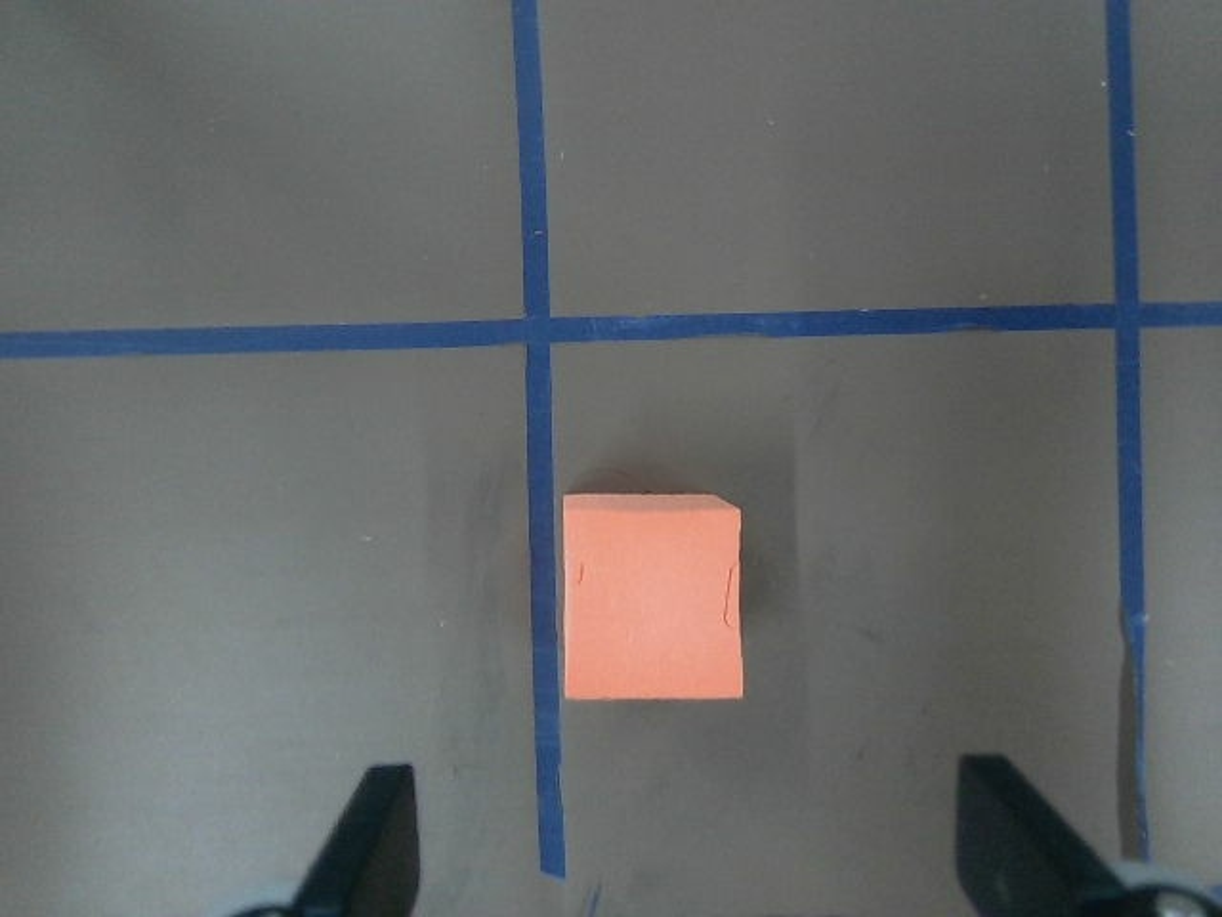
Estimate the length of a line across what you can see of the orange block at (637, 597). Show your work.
Actual size ≈ 5.7 cm
Endpoints: (564, 597), (739, 597)
Size in pixels = 739 − 564 = 175 px
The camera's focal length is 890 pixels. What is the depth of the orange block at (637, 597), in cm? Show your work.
Depth = focal length × actual size / size in pixels = 890 × 5.7 / 175 = 29.0 cm
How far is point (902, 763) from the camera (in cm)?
35.3
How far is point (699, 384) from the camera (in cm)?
34.5
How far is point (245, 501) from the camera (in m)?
0.340
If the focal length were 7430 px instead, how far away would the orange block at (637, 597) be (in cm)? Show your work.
Depth = focal length × actual size / size in pixels = 7430 × 5.7 / 175 = 242.0 cm
